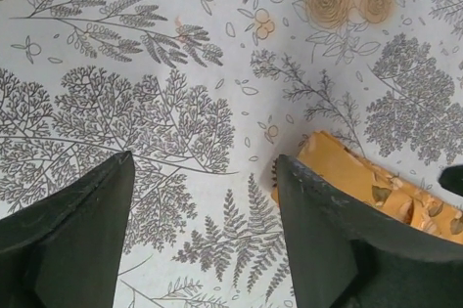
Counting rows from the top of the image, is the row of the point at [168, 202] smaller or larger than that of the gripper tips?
larger

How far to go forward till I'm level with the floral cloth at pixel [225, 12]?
roughly 11.7cm

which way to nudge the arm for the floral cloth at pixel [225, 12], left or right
right

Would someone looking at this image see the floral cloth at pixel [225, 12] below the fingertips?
no

